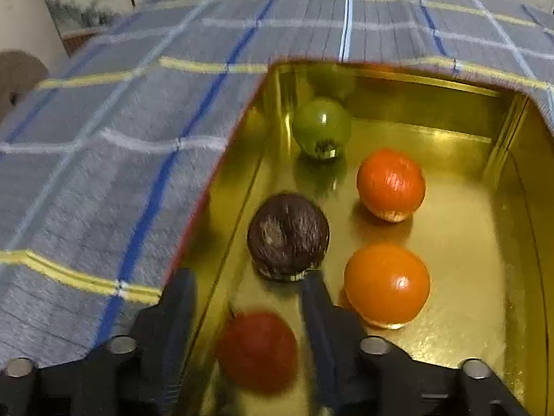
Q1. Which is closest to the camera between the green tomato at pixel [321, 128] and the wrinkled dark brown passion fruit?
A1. the wrinkled dark brown passion fruit

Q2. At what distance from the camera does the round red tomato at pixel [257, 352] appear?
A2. 0.123 m

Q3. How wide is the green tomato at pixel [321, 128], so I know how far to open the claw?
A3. 0.036 m

